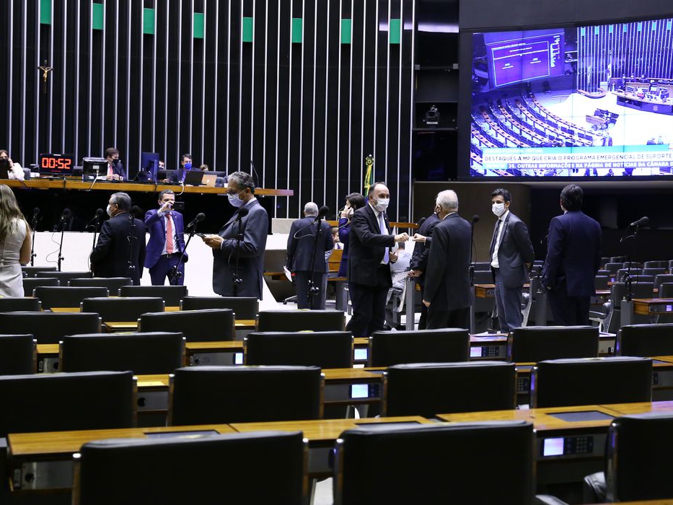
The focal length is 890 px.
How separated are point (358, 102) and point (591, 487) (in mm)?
16182

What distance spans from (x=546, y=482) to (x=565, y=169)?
1477cm

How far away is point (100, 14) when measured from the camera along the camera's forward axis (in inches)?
659

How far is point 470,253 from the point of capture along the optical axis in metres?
6.44

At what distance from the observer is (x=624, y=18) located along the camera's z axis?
16289 mm

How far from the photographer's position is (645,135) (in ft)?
52.2

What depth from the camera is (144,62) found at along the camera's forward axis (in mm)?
17078

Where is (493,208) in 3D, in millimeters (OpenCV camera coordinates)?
(1351, -375, 7686)

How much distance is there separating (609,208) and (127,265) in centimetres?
1384

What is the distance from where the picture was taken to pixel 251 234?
20.3 feet

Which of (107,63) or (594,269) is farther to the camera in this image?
(107,63)

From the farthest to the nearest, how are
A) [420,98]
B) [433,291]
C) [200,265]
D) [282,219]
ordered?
[420,98] → [282,219] → [200,265] → [433,291]

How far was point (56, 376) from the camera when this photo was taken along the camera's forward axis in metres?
2.51

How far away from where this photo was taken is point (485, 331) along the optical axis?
9.46 metres

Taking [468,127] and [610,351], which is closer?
[610,351]

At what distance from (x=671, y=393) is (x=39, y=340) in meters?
2.85

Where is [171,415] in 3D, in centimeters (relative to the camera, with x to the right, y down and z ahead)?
(-49, 49, 266)

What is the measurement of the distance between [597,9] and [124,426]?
15.8 m

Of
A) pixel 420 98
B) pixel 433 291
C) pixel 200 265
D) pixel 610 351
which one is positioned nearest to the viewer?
pixel 610 351

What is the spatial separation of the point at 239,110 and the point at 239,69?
2.60ft

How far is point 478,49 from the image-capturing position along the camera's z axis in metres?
17.5

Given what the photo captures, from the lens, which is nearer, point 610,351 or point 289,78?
point 610,351

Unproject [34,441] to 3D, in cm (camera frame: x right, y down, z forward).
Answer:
(-74, 46, 218)
